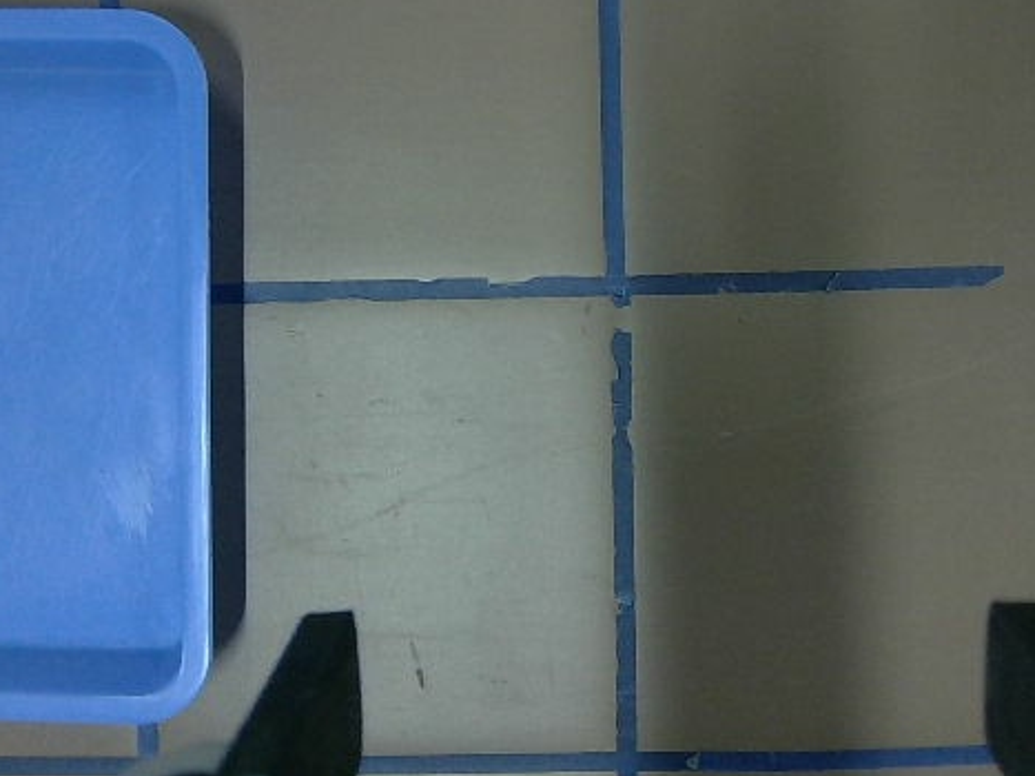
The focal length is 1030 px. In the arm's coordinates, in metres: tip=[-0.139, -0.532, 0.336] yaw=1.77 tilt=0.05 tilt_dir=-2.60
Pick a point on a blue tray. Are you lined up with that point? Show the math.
Blue tray: at (38, 264)
Spot straight below the gripper: (623, 336)
Gap right in the picture ~ -0.283 m
Gap up in the picture ~ 0.038 m
Picture right, in the arm's axes = (cos(yaw), sin(yaw)) = (cos(1.77), sin(1.77)) = (-0.198, 0.980)
Picture up, in the arm's axes = (-sin(yaw), cos(yaw)) = (-0.980, -0.198)
Move = gap right * picture right + gap up * picture up = -0.283 * (-0.198, 0.980) + 0.038 * (-0.980, -0.198) = (0.019, -0.285) m
Target = tip + move = (-0.139, -0.532) + (0.019, -0.285) = (-0.120, -0.817) m
Distance to move = sqrt(0.019**2 + (-0.285)**2) = 0.286 m
Lined up (within 0.02 m)? 0.286 >= 0.02, so no
